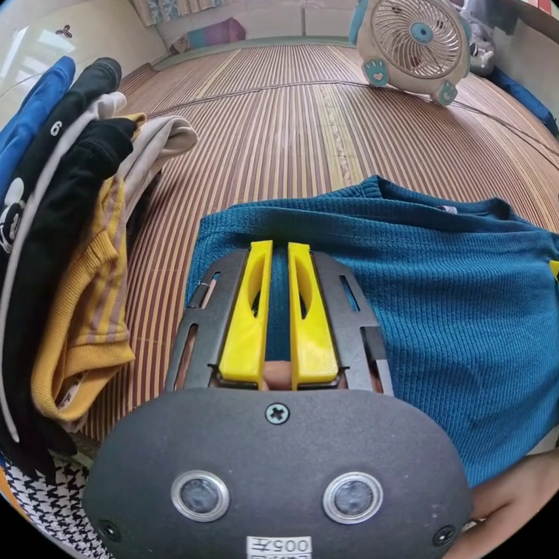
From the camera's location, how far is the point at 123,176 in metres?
0.166

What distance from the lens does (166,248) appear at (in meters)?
0.220

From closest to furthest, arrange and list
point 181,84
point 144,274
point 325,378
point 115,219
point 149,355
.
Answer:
1. point 325,378
2. point 115,219
3. point 149,355
4. point 144,274
5. point 181,84

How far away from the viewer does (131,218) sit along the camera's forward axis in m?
0.220

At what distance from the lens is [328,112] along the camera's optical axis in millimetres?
279

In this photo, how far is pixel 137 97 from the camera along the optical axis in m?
0.510

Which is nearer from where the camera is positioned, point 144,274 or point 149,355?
point 149,355

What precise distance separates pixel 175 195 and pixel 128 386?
242 mm

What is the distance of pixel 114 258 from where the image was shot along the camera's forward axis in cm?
14.7

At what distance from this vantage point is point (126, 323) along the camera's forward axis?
0.637 feet

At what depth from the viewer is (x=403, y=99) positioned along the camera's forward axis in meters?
0.303

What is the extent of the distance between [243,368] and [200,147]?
34.6 centimetres

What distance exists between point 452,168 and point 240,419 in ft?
1.253

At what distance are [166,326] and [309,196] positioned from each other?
0.672ft

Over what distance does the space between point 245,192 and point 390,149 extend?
21.9 centimetres

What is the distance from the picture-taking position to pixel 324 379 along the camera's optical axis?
2.61 inches

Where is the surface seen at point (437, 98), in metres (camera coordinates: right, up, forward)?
(0.374, 0.405, 0.276)

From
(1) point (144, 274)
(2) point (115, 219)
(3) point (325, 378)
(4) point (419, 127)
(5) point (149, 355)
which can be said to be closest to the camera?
(3) point (325, 378)

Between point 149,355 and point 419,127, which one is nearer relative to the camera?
point 149,355

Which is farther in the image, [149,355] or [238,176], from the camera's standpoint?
[238,176]

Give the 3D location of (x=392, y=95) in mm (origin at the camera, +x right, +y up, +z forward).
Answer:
(259, 408, 309)

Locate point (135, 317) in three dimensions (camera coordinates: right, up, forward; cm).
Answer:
(-15.7, -4.5, 19.6)

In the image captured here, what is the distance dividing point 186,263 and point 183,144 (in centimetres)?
16.4
